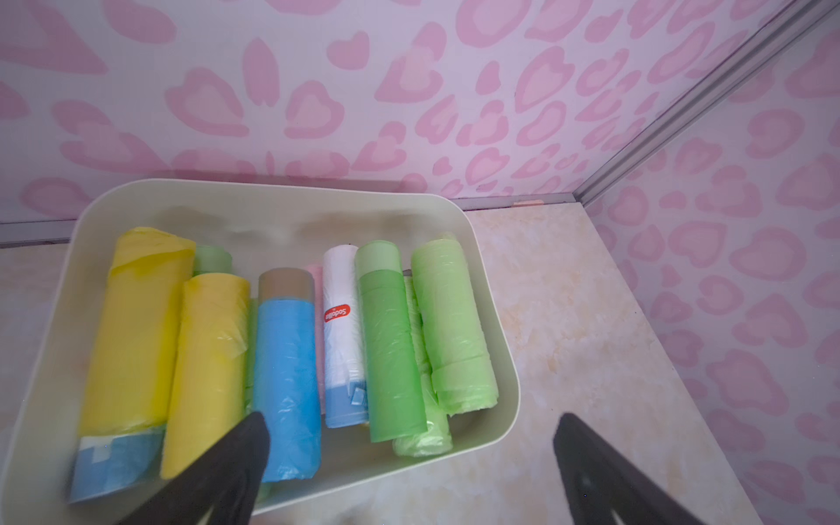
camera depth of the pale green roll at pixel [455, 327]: 235mm.
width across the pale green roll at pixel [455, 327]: 48mm.
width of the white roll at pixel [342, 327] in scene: 32mm.
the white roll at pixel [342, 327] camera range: 251mm.
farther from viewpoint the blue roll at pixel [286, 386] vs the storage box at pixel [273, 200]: The storage box.
